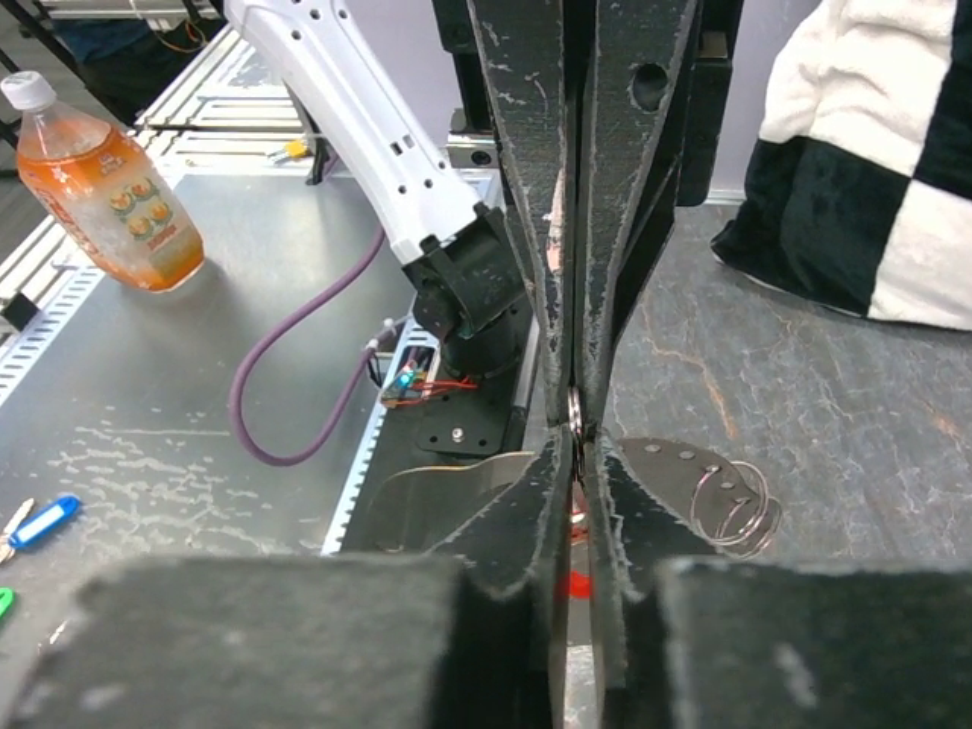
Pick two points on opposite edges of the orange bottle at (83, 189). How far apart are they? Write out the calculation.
True size: about 9.3 cm
Opposite edges: (55, 214), (135, 144)
Size in pixels = sqrt((135 - 55)^2 + (214 - 144)^2) = 106 px
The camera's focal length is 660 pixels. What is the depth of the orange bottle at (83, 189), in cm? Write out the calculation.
Distance = focal length * true size / size in pixels = 660 * 9.3 / 106 = 57.9 cm
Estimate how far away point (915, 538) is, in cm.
46.2
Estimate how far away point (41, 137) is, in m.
0.534
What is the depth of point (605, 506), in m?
0.096
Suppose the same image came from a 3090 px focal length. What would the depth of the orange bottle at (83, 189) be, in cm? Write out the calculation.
Distance = focal length * true size / size in pixels = 3090 * 9.3 / 106 = 271.1 cm
